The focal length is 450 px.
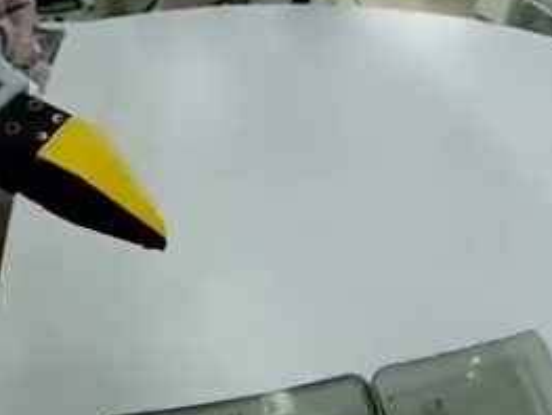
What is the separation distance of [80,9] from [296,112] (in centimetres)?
205.9

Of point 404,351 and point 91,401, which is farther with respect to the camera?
point 404,351

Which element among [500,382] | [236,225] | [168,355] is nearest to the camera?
[500,382]

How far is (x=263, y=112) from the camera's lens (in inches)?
16.20

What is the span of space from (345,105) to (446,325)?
0.253 m

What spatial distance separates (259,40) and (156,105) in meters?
0.199

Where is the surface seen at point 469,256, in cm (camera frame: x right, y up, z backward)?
(13.8, -3.2, -29.5)

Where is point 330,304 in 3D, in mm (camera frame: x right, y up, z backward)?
(33, -57, -257)

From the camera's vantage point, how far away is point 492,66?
0.586 metres

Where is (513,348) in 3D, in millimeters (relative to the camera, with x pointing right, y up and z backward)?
(130, -72, -208)

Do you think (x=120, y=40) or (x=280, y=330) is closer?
(x=280, y=330)

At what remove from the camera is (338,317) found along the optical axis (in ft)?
0.823

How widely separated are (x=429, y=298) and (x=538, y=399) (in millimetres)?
97

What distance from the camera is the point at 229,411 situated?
16.7 cm

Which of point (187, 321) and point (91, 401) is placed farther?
point (187, 321)

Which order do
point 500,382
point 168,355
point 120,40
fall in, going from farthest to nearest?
point 120,40 → point 168,355 → point 500,382

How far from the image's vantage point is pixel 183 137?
0.374 meters

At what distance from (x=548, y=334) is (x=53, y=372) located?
312 mm

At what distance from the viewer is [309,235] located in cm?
29.8

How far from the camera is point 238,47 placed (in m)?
0.526

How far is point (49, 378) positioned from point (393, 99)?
408 millimetres

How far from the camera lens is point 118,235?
0.422 ft

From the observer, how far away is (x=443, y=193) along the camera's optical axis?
344 millimetres
